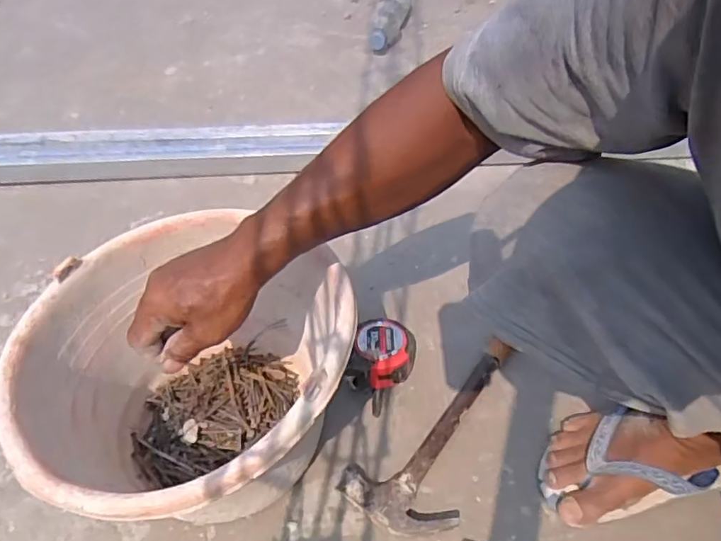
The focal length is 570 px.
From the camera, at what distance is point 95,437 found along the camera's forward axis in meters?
0.52

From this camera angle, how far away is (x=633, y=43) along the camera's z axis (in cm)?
23.4

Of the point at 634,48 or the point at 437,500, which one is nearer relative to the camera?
the point at 634,48

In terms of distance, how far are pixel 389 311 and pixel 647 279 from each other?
1.407 ft

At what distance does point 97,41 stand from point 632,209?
47.29 inches

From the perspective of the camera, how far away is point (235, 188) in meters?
0.90

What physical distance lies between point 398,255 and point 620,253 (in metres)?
0.47

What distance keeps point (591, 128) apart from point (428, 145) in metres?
0.12

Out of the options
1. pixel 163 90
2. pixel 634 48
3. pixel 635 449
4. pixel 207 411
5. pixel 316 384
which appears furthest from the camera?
pixel 163 90

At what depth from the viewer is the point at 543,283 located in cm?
31.4

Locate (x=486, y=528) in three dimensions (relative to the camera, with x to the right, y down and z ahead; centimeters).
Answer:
(12.1, 24.6, 54.4)

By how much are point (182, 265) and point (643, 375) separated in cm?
33.0

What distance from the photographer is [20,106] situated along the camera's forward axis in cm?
106.2

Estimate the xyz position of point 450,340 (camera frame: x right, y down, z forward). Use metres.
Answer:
(0.110, 0.086, 0.694)

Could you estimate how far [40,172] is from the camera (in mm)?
892

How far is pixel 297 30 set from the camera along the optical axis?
1209 mm

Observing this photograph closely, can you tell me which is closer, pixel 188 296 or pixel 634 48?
pixel 634 48

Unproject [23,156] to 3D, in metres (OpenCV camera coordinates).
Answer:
(-0.518, -0.177, 0.894)

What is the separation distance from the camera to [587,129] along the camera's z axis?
0.29 meters

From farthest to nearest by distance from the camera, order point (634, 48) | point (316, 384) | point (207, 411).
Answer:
point (207, 411), point (316, 384), point (634, 48)

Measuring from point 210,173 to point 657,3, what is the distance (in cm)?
77.4

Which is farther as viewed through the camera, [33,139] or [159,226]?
[33,139]

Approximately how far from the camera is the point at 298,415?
1.354 ft
